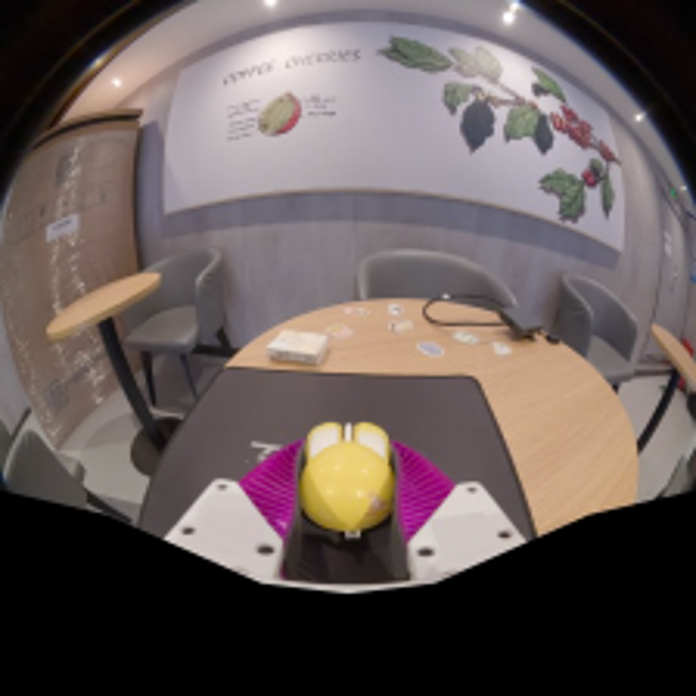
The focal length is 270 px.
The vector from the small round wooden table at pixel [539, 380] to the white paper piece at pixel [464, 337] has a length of 13.6 cm.
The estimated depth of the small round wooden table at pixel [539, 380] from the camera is 28.8 cm.
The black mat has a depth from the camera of 23.0 cm.
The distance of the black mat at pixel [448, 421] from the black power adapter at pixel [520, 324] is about 24.3 cm.
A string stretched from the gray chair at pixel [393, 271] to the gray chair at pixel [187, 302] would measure 131.7 cm.
